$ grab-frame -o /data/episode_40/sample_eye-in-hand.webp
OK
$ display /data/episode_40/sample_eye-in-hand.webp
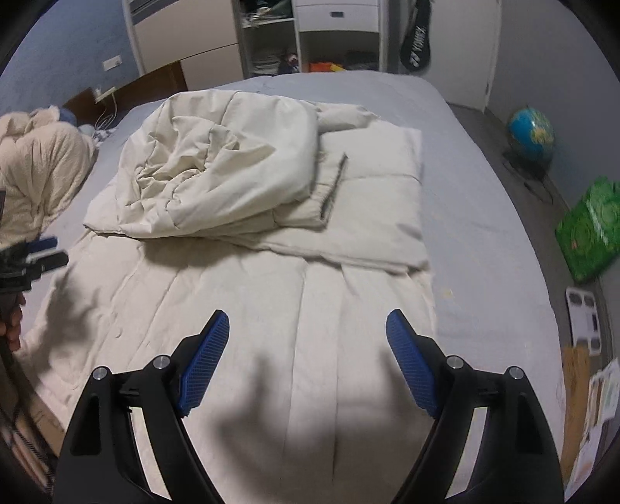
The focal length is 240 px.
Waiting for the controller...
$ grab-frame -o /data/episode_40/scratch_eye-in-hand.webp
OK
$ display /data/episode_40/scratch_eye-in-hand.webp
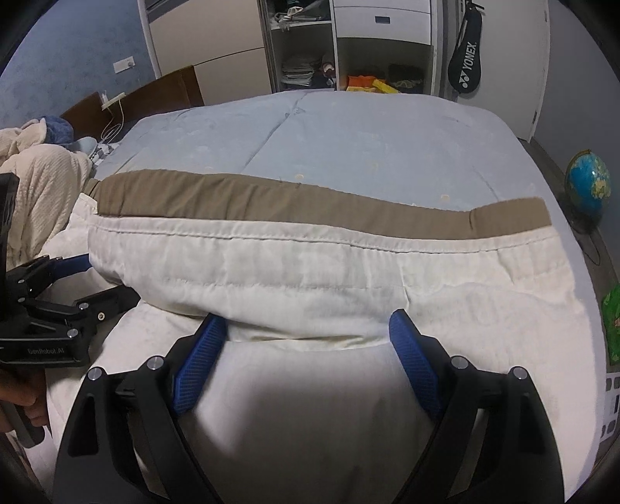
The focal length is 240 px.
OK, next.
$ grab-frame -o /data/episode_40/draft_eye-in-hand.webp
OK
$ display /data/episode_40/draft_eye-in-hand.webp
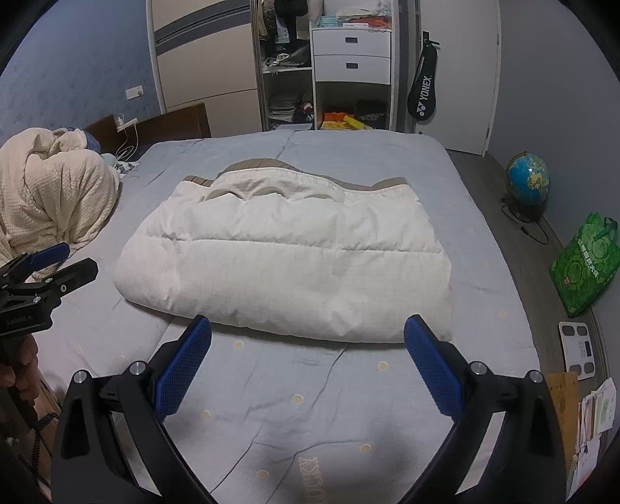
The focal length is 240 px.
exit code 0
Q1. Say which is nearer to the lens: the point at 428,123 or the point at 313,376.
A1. point at 313,376

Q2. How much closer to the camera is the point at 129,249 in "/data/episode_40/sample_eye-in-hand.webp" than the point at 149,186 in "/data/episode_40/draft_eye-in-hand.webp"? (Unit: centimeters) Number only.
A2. 49.8

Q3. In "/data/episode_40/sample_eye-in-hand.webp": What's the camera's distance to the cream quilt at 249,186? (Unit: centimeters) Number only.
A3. 20.1

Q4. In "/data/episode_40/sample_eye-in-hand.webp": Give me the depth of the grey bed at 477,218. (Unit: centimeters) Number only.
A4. 27.5

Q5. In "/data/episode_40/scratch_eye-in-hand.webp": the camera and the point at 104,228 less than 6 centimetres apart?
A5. No

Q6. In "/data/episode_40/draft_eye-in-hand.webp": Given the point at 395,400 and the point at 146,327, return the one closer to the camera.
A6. point at 395,400

